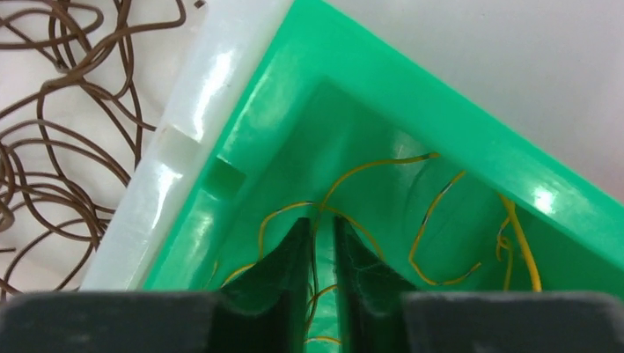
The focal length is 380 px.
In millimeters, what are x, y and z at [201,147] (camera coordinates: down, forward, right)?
(-5, 70, -20)

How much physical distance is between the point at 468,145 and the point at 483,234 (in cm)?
9.6

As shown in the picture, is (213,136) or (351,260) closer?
(213,136)

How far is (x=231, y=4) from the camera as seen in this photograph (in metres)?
0.06

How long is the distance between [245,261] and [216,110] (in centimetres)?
10.1

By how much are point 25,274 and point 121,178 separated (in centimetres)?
7.5

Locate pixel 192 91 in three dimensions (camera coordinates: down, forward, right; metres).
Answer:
(-0.015, 0.068, -0.021)

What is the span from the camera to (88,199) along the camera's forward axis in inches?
6.14

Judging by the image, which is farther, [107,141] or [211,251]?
[107,141]

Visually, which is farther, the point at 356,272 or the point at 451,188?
the point at 451,188

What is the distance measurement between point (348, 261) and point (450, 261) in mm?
75

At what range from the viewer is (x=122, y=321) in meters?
0.03

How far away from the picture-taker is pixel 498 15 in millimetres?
128

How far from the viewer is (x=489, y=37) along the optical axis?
13.0cm

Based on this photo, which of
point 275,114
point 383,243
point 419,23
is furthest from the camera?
point 383,243

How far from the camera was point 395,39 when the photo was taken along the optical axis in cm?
13.3

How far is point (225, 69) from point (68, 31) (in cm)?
10.8

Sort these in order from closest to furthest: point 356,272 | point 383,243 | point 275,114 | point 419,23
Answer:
point 275,114, point 356,272, point 419,23, point 383,243

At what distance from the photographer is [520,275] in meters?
0.14

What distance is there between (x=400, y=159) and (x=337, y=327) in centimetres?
8.1

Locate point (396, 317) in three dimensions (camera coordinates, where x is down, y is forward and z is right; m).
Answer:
(0.015, 0.039, 0.009)

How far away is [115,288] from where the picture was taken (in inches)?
3.21

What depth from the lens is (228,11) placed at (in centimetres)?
6.4
